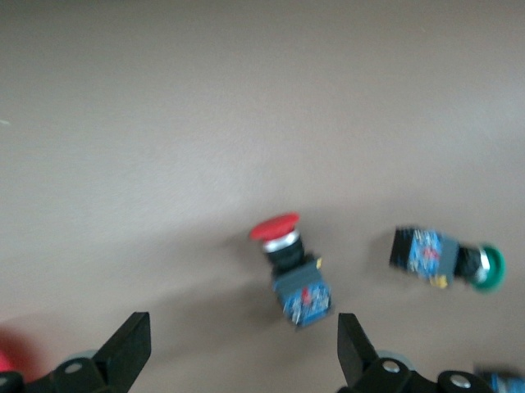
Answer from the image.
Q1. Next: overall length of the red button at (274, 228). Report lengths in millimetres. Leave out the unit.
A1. 38

